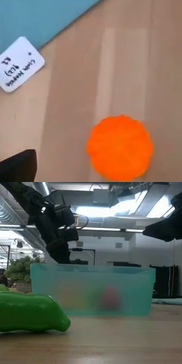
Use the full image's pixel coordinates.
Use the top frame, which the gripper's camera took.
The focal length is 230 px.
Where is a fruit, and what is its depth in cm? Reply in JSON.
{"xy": [119, 148], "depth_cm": 16.4}
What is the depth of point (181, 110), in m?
0.20
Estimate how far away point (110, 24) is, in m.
0.23
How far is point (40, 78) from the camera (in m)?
0.22
